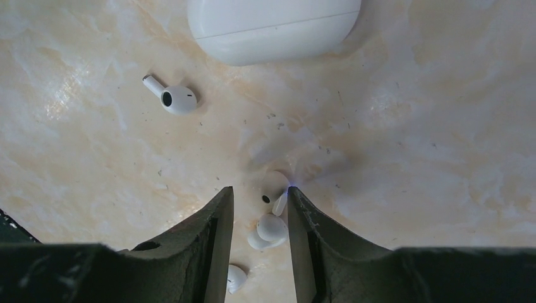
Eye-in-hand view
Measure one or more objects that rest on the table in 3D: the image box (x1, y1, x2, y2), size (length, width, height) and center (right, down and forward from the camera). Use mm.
- white wireless earbud: [143, 74, 197, 115]; [31, 11, 17]; [-51, -30, 139] mm

